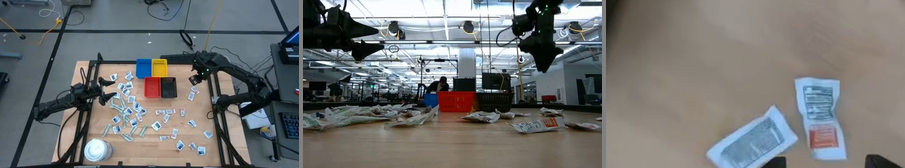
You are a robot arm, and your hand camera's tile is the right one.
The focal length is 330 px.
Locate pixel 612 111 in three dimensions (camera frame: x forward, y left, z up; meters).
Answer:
(0.254, 0.104, -0.021)

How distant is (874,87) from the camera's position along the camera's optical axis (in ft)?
0.72

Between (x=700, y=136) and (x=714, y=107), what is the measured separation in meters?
0.03

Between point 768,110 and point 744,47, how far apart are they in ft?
0.15

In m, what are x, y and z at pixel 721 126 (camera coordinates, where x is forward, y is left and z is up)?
(0.243, 0.024, -0.032)

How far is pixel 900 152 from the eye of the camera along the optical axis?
0.22 m

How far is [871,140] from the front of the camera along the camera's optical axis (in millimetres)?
226

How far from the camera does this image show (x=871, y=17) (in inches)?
8.39

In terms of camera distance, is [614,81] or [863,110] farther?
[614,81]

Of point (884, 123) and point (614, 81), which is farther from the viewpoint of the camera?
point (614, 81)

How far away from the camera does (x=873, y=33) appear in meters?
0.21

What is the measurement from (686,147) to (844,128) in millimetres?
118

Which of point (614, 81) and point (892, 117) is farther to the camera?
point (614, 81)

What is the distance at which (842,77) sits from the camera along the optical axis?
8.77 inches

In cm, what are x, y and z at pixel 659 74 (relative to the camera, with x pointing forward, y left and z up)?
(24.4, 6.7, 0.6)

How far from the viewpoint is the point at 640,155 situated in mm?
256

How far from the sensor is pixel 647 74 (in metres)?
0.24

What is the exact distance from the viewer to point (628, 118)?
253mm

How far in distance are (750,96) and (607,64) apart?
0.10 m

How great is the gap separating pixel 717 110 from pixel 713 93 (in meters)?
0.01

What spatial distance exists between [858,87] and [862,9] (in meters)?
0.05
